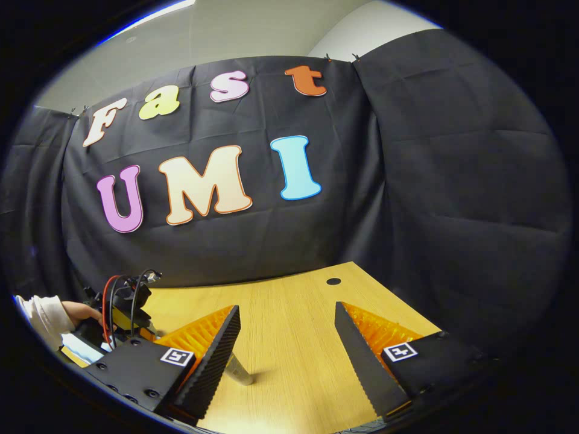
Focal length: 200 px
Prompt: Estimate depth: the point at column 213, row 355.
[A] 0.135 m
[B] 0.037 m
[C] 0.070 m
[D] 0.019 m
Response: C

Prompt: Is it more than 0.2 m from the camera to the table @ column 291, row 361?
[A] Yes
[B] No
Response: A

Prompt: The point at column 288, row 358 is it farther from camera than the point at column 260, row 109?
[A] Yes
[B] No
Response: B

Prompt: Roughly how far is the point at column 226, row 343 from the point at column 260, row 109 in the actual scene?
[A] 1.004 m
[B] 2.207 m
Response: A

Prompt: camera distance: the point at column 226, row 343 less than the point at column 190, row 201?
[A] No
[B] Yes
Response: B

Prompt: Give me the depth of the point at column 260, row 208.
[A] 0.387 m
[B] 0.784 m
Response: B

